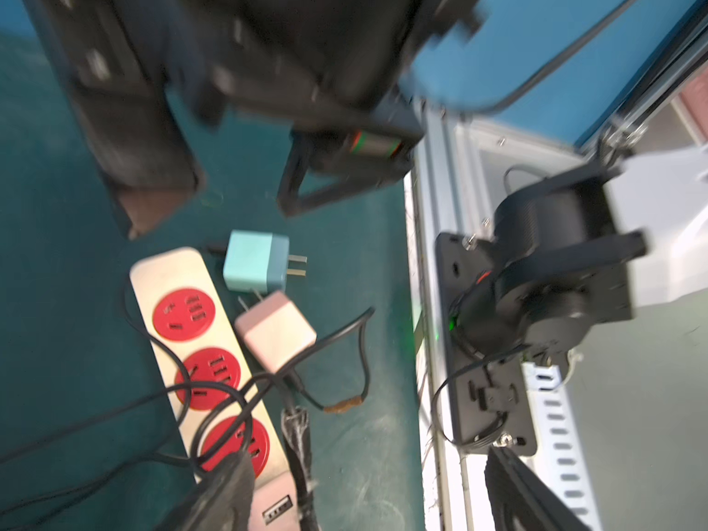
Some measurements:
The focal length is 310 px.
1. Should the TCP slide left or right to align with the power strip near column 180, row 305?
left
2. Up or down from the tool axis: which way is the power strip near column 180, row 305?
down
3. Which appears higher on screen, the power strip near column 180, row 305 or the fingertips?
the power strip near column 180, row 305
